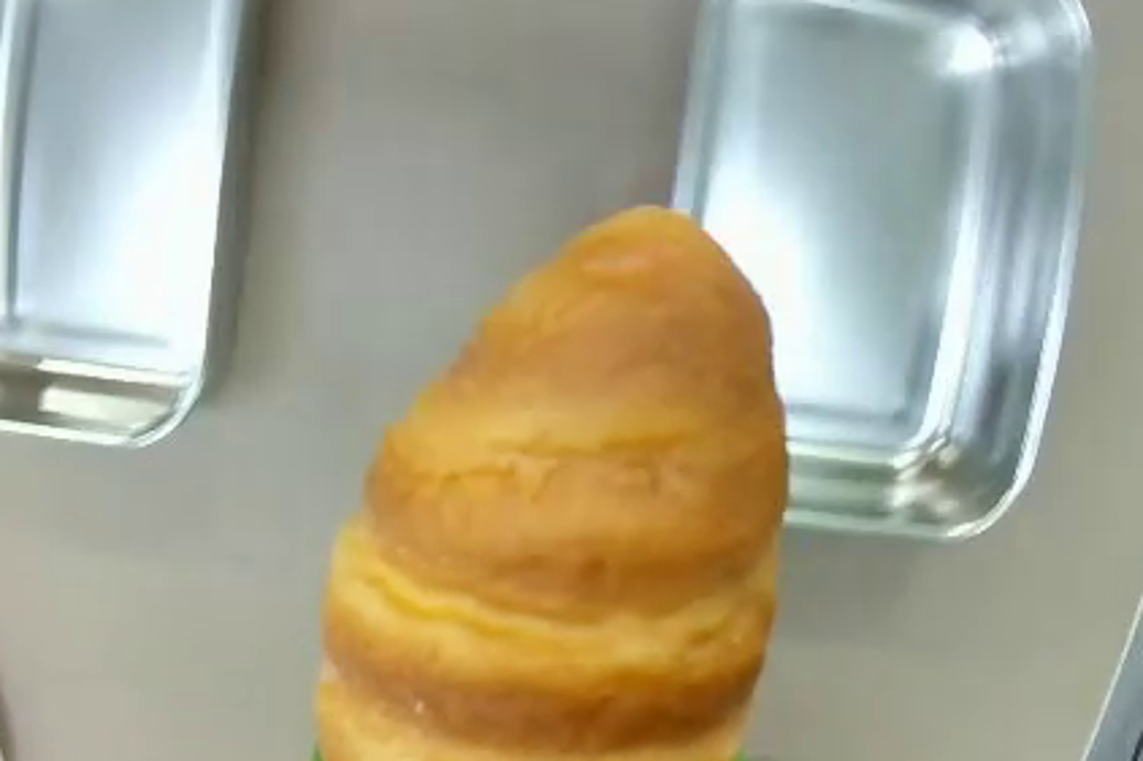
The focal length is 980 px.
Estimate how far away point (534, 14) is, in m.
0.308
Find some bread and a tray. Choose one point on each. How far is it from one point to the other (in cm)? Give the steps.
Bread: pixel (553, 575), depth ≈ 10.1 cm
Tray: pixel (58, 120), depth ≈ 32.8 cm
Difference across the image ≈ 21.2 cm
Depth difference = 32.8 - 10.1 = 22.7 cm
Straight-line distance = √(difference across the image² + depth difference²) = √(21.2² + 22.7²) = 31.1 cm
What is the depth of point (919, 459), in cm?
32.7
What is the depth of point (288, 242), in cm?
33.4
